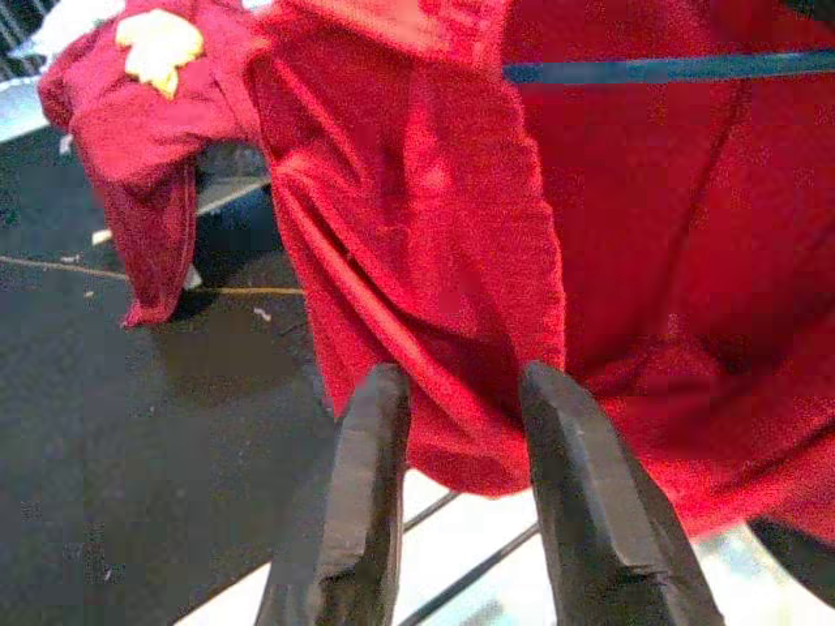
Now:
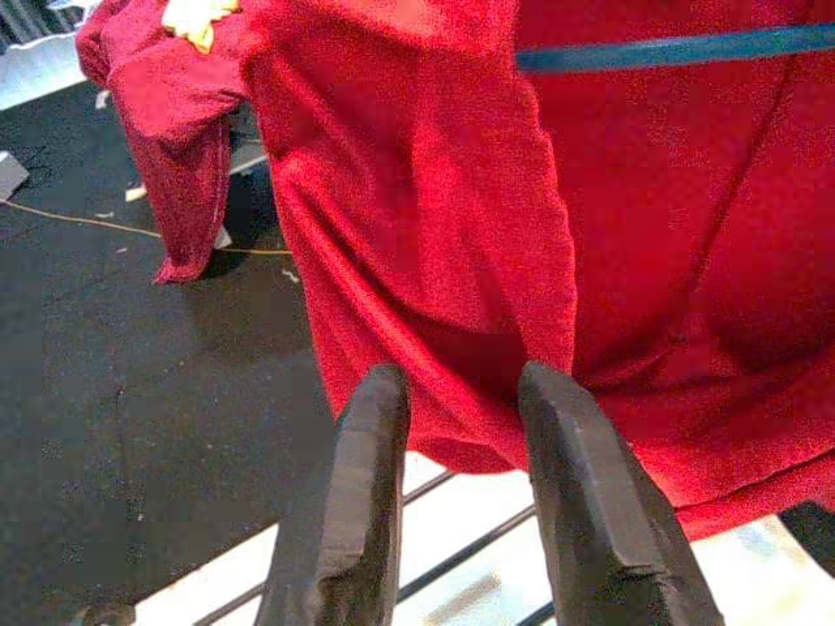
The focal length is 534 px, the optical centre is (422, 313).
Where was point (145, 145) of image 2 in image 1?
[110, 187]
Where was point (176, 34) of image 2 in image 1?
[140, 80]
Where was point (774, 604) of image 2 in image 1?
out of view
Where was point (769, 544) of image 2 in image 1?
[750, 564]
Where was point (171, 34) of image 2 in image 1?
[135, 80]
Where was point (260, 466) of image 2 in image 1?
[234, 512]
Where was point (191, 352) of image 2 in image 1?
[160, 396]
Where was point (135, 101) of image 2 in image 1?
[99, 145]
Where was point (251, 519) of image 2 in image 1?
[225, 571]
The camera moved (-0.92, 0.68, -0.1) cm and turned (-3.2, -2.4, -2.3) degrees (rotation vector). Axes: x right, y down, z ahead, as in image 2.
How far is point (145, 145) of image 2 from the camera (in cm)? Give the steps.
Same point in image 1: (110, 187)
Lens distortion: small
With the camera's turn undone = (110, 187) rotated by (3.2, 2.4, 2.3) degrees = (141, 146)
Disparity in x = 141 - 145 = -4 px, too small to triangulate
Depth by eye ≈ 101.2 cm
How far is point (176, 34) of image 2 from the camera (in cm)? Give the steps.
Same point in image 1: (140, 80)
Lens distortion: small
With the camera's turn undone = (140, 80) rotated by (3.2, 2.4, 2.3) degrees = (171, 38)
Disparity in x = 171 - 176 = -5 px, too small to triangulate
Depth by eye ≈ 105.6 cm
